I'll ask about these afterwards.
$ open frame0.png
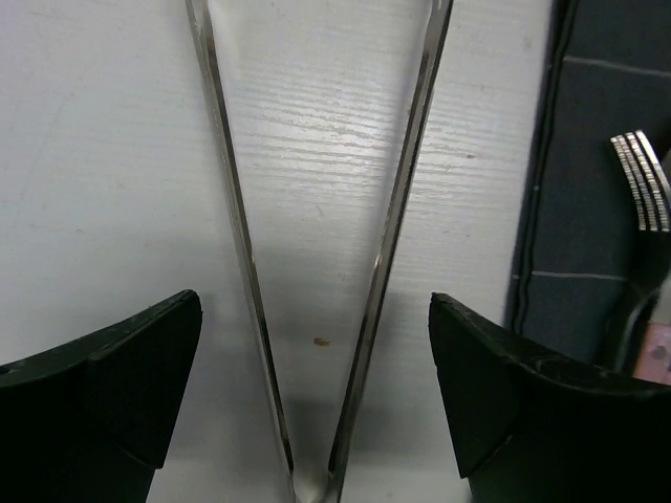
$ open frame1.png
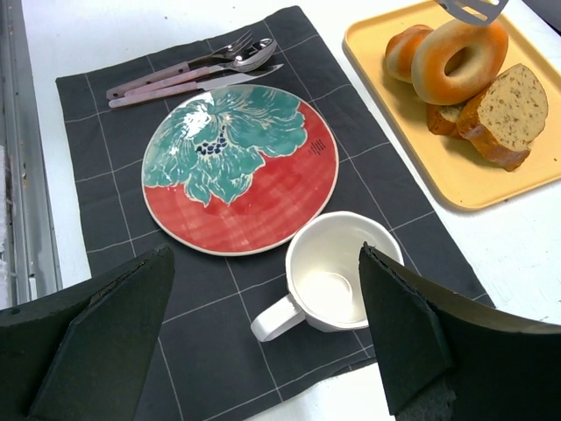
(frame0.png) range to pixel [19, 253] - 0.17m.
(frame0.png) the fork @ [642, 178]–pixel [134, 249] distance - 0.21m.
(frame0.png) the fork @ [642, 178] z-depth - 0.17m.
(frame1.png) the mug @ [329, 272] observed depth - 0.28m.
